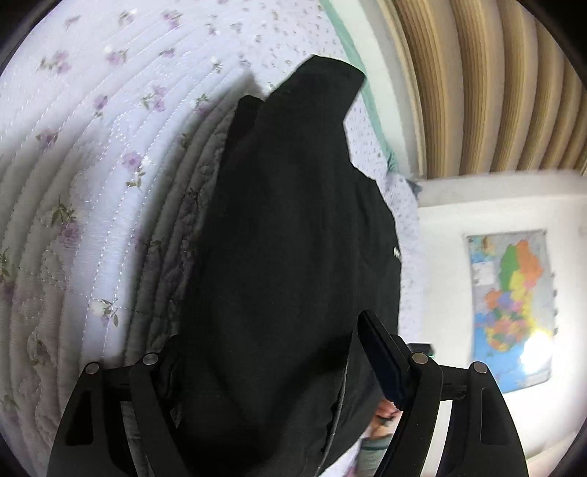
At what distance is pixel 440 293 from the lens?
101.3 centimetres

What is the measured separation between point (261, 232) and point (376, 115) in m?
0.93

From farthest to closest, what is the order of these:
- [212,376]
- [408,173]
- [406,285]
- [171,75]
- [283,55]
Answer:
[408,173], [406,285], [283,55], [171,75], [212,376]

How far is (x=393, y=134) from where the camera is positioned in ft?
2.77

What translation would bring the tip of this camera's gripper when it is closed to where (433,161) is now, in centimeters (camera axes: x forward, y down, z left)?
(77.3, -47.9, -71.8)

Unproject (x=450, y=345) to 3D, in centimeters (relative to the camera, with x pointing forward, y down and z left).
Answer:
(90.4, 49.3, -84.7)

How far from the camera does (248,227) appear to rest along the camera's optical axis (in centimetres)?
8.8

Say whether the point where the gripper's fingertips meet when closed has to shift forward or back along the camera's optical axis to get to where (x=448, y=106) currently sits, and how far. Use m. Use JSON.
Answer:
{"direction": "forward", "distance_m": 0.466}

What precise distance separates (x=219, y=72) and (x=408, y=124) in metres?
0.91

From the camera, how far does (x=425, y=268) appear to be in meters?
1.08

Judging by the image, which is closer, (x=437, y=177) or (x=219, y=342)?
(x=219, y=342)

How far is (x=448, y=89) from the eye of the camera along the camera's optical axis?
0.52 meters

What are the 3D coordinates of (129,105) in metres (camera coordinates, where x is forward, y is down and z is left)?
(0.095, -0.092, 0.101)

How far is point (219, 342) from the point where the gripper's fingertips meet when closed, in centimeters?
6.2

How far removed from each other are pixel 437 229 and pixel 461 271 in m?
0.28

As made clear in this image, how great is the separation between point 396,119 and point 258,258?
981mm

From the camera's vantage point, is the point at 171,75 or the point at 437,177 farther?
the point at 437,177

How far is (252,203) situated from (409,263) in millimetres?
941

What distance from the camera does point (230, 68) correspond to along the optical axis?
0.17 metres

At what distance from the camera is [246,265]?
0.279ft

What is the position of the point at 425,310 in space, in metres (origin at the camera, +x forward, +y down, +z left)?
(1.023, 0.316, -0.720)

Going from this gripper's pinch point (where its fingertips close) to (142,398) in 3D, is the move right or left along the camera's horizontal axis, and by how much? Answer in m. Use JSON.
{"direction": "left", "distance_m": 0.046}

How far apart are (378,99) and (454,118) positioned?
341 millimetres

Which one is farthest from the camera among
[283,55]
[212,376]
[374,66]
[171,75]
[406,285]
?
[406,285]

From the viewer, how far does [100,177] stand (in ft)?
0.28

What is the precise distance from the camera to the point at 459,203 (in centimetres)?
93.2

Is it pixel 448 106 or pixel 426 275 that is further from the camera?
pixel 426 275
